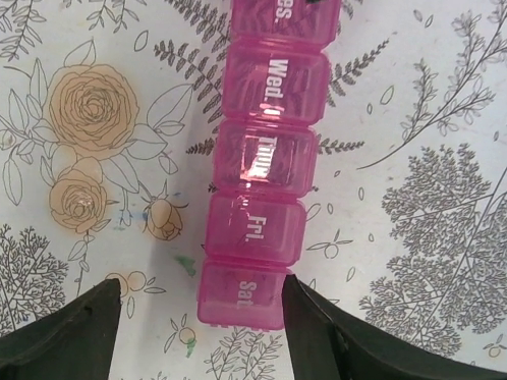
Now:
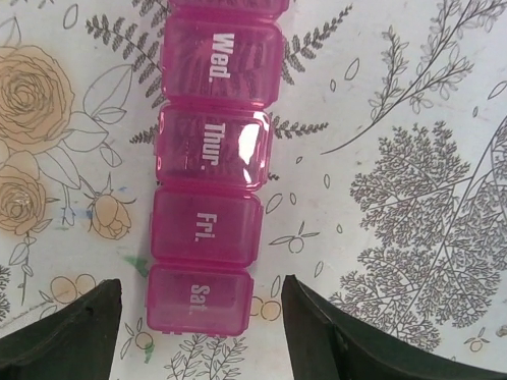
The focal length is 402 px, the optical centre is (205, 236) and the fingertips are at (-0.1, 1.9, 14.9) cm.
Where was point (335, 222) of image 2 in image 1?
[367, 231]
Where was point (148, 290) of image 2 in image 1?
[200, 286]
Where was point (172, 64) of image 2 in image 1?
[231, 84]
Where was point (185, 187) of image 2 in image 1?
[238, 193]
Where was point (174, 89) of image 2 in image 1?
[232, 106]
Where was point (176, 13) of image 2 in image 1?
[238, 41]
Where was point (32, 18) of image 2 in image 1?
[107, 41]
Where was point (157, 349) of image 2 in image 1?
[198, 345]
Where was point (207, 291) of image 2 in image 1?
[254, 287]
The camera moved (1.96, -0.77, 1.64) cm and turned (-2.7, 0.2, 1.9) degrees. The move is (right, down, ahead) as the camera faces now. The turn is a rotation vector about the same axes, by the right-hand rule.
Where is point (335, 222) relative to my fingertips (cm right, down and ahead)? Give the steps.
In image 1: (367, 231)
Lens distortion: small
Without the rotation = (367, 231) rotated by (2.7, -0.2, -1.9) degrees = (365, 207)
Disparity in x = 365 - 335 = 30 px
Pixels from centre = 365 - 205 = 160 px
Depth = (focal length × move right - pixels from centre × move ahead) / disparity = (402 × 1.96 - 160 × 1.64) / 30 = (787.92 - 262.4) / 30 = 525.52 / 30 = 17.5 cm
Right of the camera = (x - centre x) × depth / focal length = (335 - 205) × 17.5 / 402 = 5.7 cm
Down from the camera = (y - centre y) × depth / focal length = (222 - 236) × 17.5 / 402 = -0.6 cm
From the fingertips = (right, down, depth) - fingertips = (5.7, -0.6, 17.5) - (-0.1, 1.9, 14.9) = (5.8, -2.5, 2.6) cm
Would closing now pinch that exact spot? no
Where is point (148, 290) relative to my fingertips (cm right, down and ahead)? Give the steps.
In image 1: (200, 286)
Lens distortion: small
Without the rotation = (200, 286) rotated by (2.7, -0.2, -1.9) degrees = (200, 267)
Disparity in x = 200 - 148 = 52 px
Pixels from centre = 200 - 205 = -5 px
Depth = (focal length × move right - pixels from centre × move ahead) / disparity = (402 × 1.96 - (-5) × 1.64) / 52 = (787.92 - (-8.2)) / 52 = 796.12 / 52 = 15.3 cm
Right of the camera = (x - centre x) × depth / focal length = (148 - 205) × 15.3 / 402 = -2.2 cm
Down from the camera = (y - centre y) × depth / focal length = (290 - 236) × 15.3 / 402 = 2.1 cm
From the fingertips = (right, down, depth) - fingertips = (-2.2, 2.1, 15.3) - (-0.1, 1.9, 14.9) = (-2.1, 0.2, 0.4) cm
Would closing now pinch that exact spot? maybe
